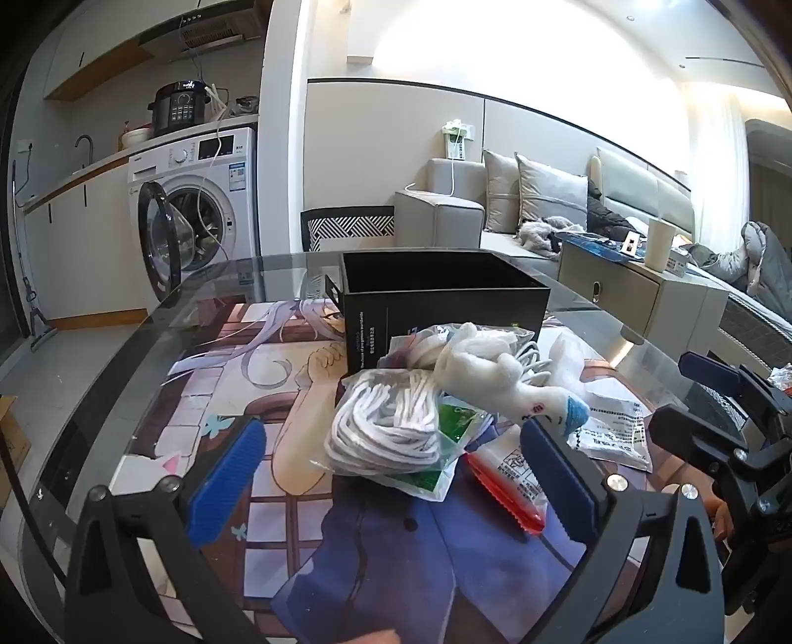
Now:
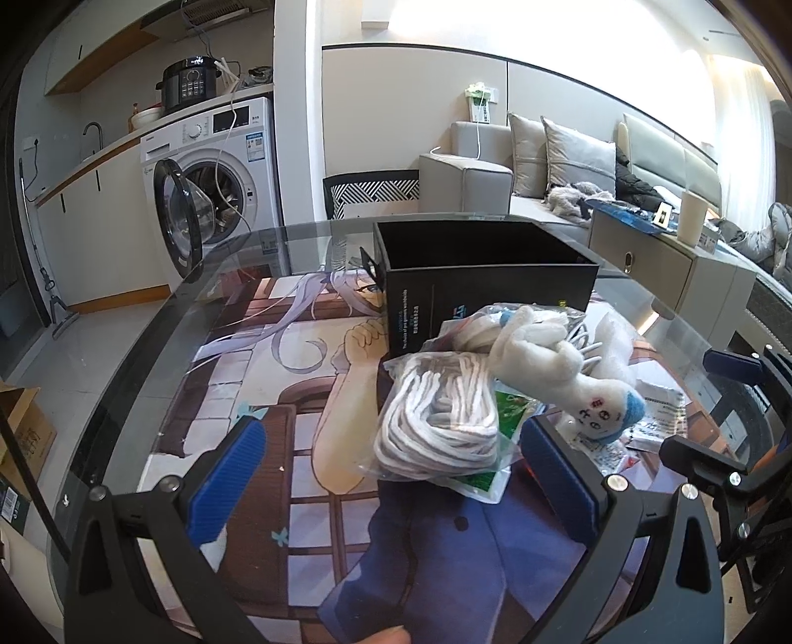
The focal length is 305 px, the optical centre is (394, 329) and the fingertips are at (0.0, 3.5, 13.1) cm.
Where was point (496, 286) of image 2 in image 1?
[449, 309]
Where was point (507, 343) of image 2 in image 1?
[449, 355]
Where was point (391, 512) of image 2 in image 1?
[343, 512]
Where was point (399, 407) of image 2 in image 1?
[349, 410]
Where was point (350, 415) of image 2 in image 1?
[309, 426]
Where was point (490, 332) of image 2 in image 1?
[438, 350]
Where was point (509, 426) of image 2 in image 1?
[455, 433]
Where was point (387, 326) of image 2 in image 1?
[346, 346]
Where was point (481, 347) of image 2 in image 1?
[431, 364]
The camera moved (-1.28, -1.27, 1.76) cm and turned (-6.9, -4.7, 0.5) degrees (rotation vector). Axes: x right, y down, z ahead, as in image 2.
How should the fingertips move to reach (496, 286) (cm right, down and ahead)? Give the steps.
Match in image 1: (449, 309)
Lens distortion: too large to triangulate
Estimated depth: about 20.4 cm
Right of the camera: about 7.2 cm
Down from the camera: about -3.0 cm
From the fingertips = (right, down, depth) - fingertips = (7.2, -3.0, 20.4) - (0.0, 3.5, 13.1) = (7.2, -6.5, 7.3) cm
Between the fingers? no
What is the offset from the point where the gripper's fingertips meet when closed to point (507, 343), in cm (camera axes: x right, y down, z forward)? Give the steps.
Match in image 1: (449, 355)
Lens distortion: too large to triangulate
Estimated depth: about 14.5 cm
Right of the camera: about 5.7 cm
Down from the camera: about 0.7 cm
From the fingertips = (right, down, depth) - fingertips = (5.7, 0.7, 14.5) - (0.0, 3.5, 13.1) = (5.7, -2.8, 1.4) cm
Between the fingers? no
